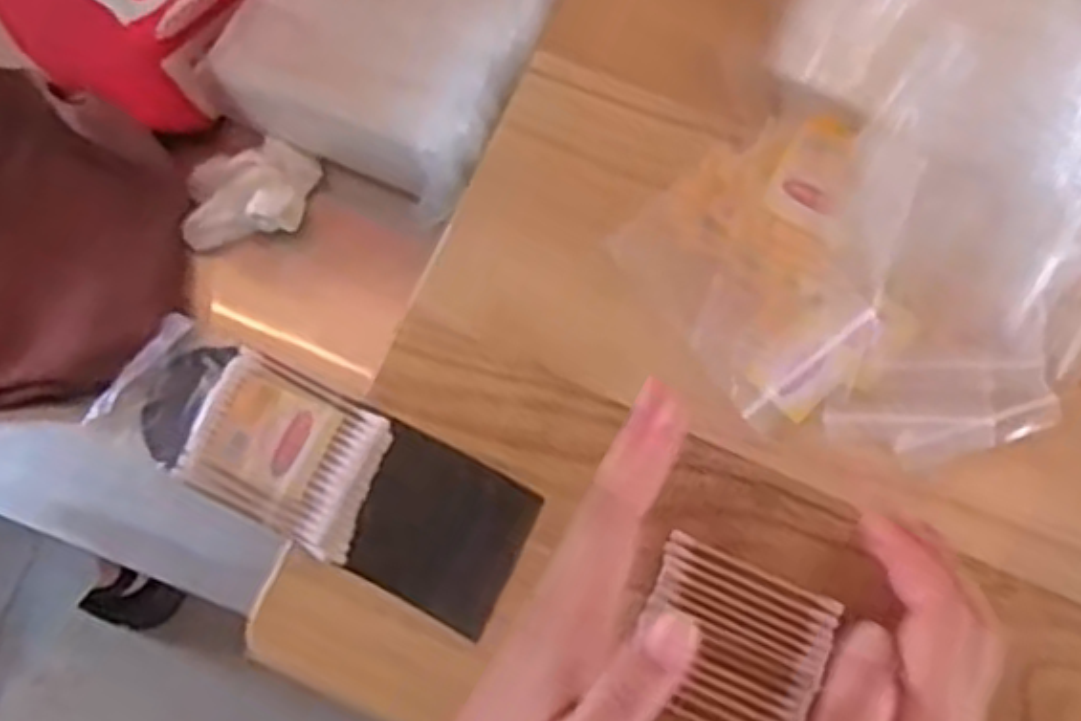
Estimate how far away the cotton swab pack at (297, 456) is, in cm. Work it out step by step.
Endpoints: (197, 415), (367, 498)
Real span ~ 7.8 cm
Span in pixels = sqrt((367 - 197)**2 + (498 - 415)**2) = 189 px
Focal length ~ 1190 px
Distance from the camera = focal length * real span / span in pixels = 1190 * 7.8 / 189 = 49.1 cm
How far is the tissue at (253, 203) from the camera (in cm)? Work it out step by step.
Endpoints: (189, 209), (322, 178)
Real span ~ 6.4 cm
Span in pixels = sqrt((322 - 189)**2 + (209 - 178)**2) = 137 px
Distance from the camera = focal length * real span / span in pixels = 1190 * 6.4 / 137 = 55.6 cm
